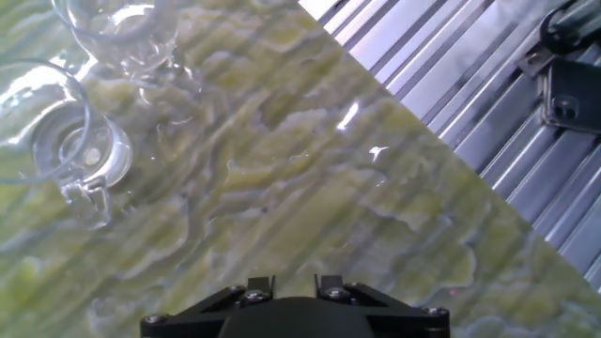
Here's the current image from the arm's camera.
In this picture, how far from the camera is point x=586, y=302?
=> Estimated at 45.3 centimeters.
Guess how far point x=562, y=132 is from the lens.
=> 48.4 centimeters, roughly.
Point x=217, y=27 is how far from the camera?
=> I'd estimate 45.9 centimeters.
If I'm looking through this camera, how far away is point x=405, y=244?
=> Depth: 44.3 centimeters.
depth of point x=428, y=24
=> The depth is 48.8 centimeters.
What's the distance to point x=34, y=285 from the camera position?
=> I'd say 39.9 centimeters.
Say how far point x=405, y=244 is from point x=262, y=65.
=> Best guess: 24.3 centimeters.
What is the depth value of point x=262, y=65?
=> It's 45.7 centimeters away.
